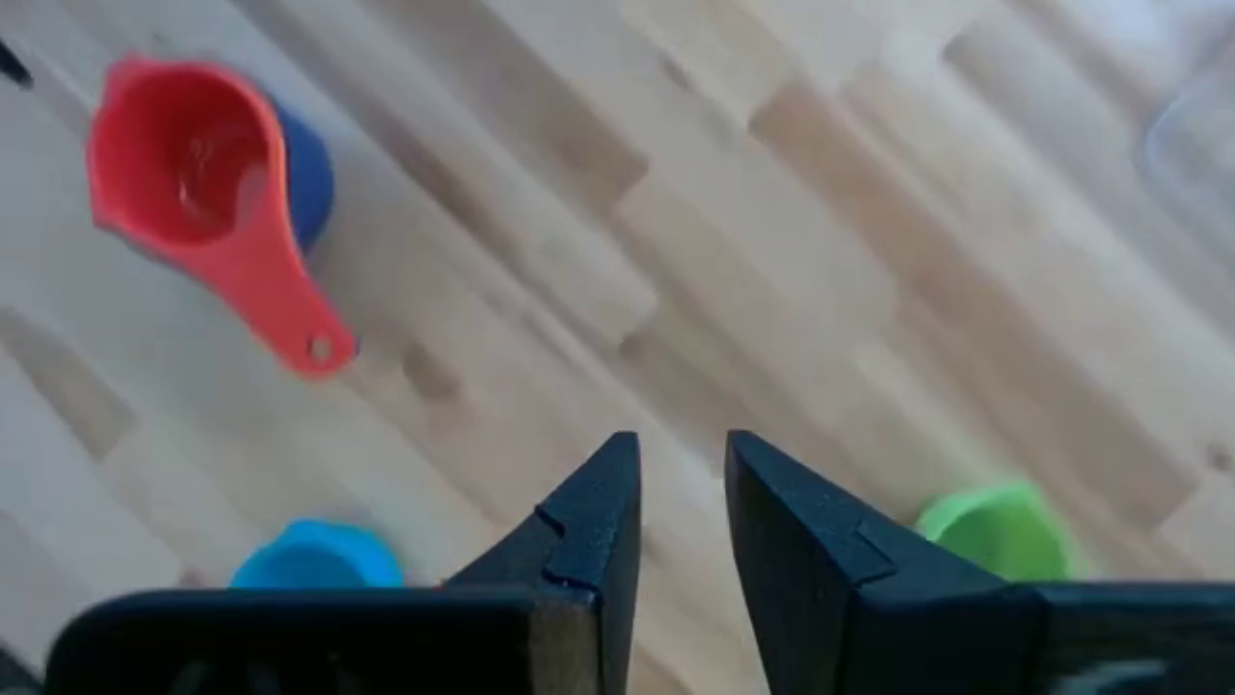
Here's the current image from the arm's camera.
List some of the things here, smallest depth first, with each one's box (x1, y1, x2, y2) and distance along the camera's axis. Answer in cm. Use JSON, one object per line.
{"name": "light blue cup", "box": [232, 519, 403, 589], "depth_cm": 27.8}
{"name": "green cup", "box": [917, 483, 1077, 581], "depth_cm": 28.5}
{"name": "red measuring cup", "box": [87, 56, 357, 378], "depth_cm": 28.9}
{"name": "blue cup", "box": [266, 95, 334, 255], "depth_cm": 29.0}

